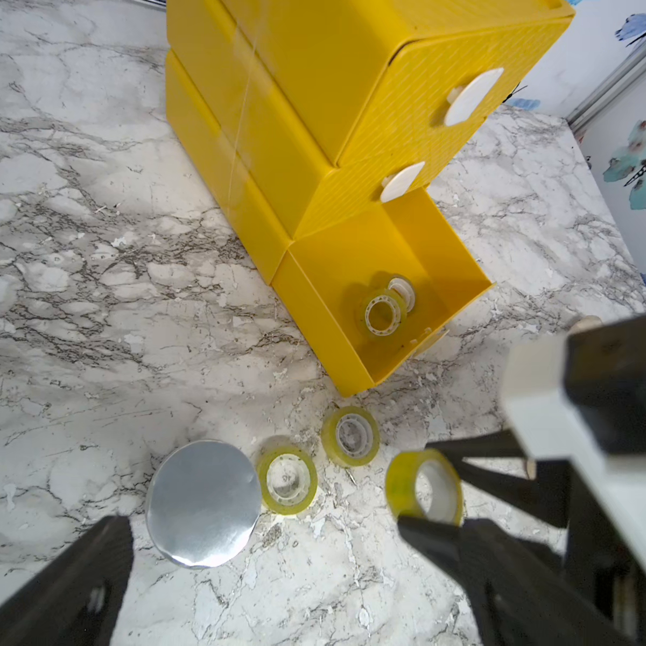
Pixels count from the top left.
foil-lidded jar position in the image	column 202, row 503
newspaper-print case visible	nope
